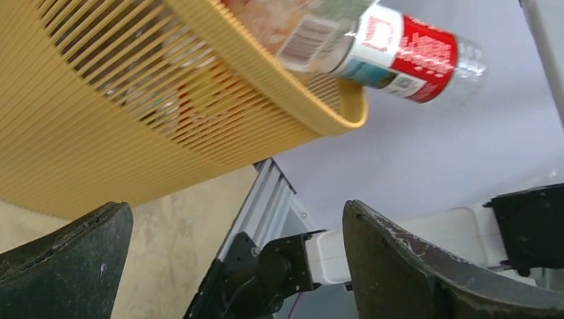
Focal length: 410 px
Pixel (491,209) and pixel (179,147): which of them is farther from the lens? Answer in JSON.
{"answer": "pixel (491,209)"}

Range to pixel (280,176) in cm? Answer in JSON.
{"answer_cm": 79.8}

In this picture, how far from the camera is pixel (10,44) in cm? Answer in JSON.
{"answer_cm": 24.4}

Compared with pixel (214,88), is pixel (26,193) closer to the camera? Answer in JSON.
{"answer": false}

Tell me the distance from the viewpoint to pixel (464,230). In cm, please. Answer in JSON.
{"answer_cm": 38.6}

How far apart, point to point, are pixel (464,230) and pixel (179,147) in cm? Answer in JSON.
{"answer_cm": 26.9}

